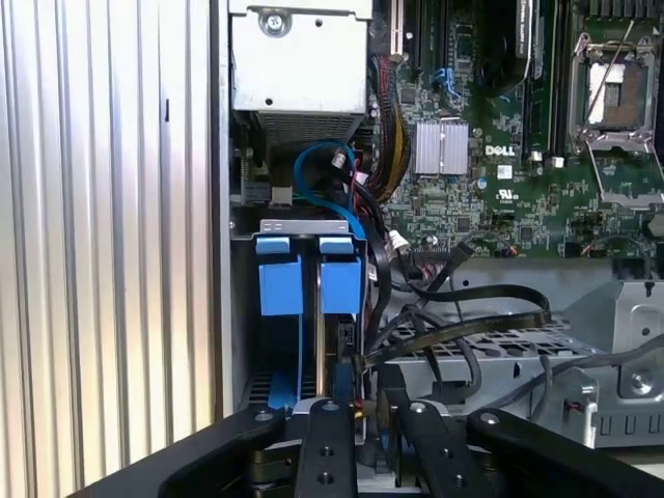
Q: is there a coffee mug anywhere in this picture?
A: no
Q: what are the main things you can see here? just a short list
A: green circuit board, cables, metal box, blue plastic parts, black gripper, ridged metal panel
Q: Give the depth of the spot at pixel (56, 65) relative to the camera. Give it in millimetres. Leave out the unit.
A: 330
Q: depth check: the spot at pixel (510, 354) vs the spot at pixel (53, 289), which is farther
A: spot at pixel (53, 289)
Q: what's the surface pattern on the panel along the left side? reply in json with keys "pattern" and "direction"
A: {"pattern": "ridges", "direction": "vertical"}
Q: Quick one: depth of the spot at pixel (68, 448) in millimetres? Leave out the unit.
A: 355
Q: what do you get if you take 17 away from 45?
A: 28
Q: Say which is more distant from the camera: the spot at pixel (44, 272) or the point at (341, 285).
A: spot at pixel (44, 272)
